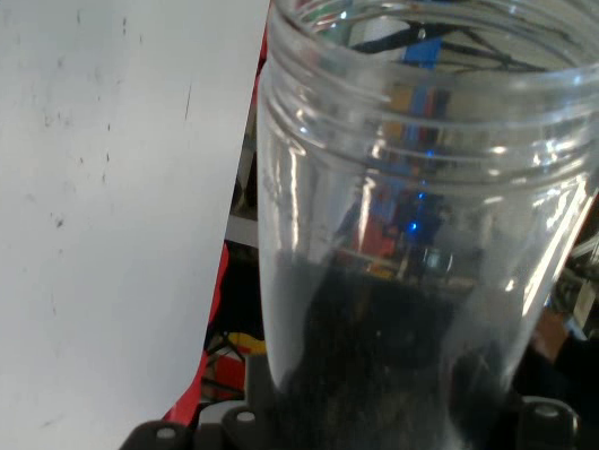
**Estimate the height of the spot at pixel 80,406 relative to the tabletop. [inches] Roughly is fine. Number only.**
0

